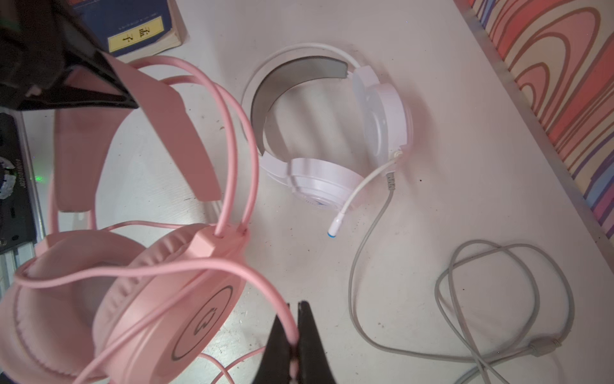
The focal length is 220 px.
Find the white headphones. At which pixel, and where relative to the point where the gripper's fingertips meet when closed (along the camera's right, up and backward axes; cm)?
(332, 179), offset (3.7, 6.0, -11.2)

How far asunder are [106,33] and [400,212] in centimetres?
52.3

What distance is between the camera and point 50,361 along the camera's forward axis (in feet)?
0.423

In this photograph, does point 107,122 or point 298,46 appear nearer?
point 107,122

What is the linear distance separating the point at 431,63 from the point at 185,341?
0.430 meters

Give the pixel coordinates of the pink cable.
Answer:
(285, 309)

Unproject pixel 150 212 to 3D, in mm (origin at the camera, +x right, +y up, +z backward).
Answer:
(-209, -30, -314)

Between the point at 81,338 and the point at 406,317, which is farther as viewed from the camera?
the point at 406,317

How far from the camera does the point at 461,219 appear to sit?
11.48 inches

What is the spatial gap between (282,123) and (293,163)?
11.6cm

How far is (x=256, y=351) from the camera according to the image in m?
0.279

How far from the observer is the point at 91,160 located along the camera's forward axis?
189 millimetres

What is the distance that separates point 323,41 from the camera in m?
0.340

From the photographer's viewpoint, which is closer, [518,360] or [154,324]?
[154,324]

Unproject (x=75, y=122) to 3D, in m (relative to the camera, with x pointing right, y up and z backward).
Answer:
(-0.178, 0.052, -0.175)

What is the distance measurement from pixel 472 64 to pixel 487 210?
0.673ft

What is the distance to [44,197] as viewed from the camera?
0.326 m

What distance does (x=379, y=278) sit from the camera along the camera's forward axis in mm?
286

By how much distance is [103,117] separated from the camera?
0.190 m
